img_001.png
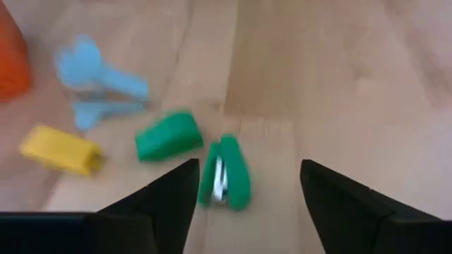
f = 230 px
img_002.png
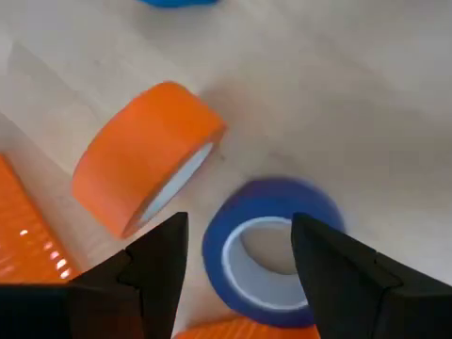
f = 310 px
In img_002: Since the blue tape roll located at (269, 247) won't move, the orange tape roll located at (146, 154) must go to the right in the image to meet it.
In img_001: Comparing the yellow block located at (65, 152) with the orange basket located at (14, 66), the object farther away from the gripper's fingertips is the orange basket.
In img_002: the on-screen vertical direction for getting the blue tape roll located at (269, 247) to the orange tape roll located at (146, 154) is up
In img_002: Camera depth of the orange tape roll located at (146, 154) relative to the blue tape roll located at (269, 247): closer.
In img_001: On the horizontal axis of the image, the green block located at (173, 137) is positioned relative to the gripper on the left.
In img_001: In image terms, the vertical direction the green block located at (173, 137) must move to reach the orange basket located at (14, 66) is up.
